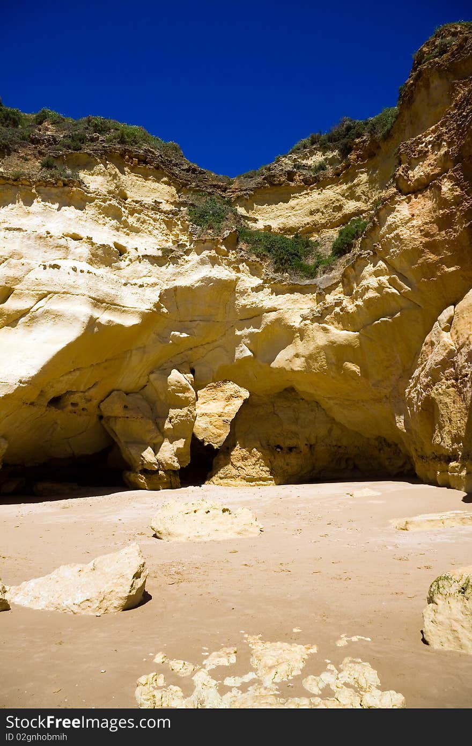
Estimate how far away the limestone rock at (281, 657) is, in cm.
236.5
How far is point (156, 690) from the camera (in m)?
2.061
